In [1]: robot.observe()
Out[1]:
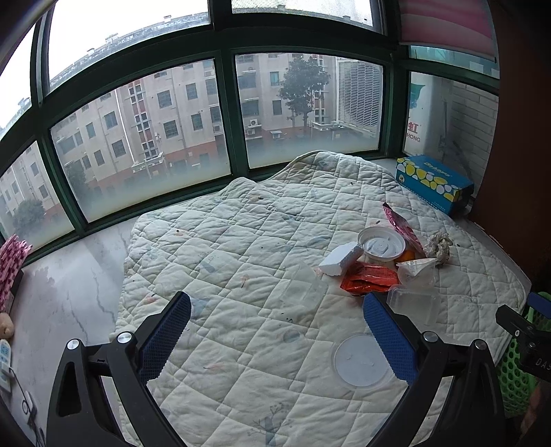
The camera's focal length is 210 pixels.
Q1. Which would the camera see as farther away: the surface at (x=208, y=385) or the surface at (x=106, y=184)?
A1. Given the surface at (x=208, y=385) and the surface at (x=106, y=184), the farther one from the lens is the surface at (x=106, y=184).

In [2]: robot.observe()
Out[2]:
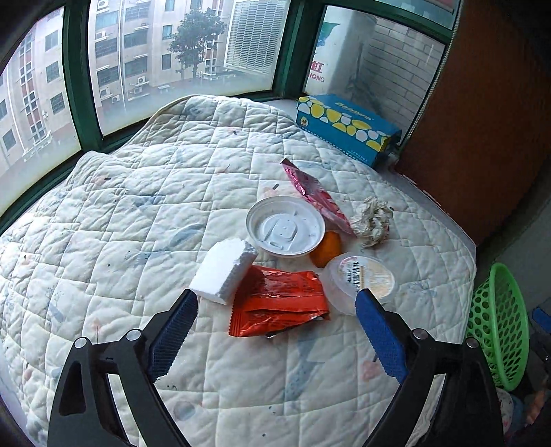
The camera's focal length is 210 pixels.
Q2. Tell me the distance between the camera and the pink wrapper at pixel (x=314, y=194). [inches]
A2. The camera is separated from the pink wrapper at pixel (x=314, y=194) by 11.2 in.

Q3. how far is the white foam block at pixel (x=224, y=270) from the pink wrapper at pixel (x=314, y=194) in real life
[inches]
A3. Going straight from the pink wrapper at pixel (x=314, y=194) to the white foam block at pixel (x=224, y=270) covers 6.6 in.

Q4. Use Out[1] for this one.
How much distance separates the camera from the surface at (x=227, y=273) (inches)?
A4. The surface at (x=227, y=273) lies at roughly 14.2 in from the camera.

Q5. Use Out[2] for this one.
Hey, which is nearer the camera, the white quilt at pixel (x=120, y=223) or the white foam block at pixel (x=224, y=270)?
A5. Weighing the white quilt at pixel (x=120, y=223) against the white foam block at pixel (x=224, y=270) for camera distance, the nearer is the white foam block.

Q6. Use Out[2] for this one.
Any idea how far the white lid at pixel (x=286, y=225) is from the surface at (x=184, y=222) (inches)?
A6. The white lid at pixel (x=286, y=225) and the surface at (x=184, y=222) sit about 5.1 in from each other.

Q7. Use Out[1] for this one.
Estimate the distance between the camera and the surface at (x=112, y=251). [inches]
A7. The surface at (x=112, y=251) lies at roughly 17.5 in from the camera.

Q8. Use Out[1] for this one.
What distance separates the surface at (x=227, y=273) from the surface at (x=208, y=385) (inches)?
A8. The surface at (x=227, y=273) and the surface at (x=208, y=385) sit about 7.7 in from each other.

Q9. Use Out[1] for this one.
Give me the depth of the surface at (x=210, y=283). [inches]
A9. The estimated depth of the surface at (x=210, y=283) from the camera is 13.6 in.

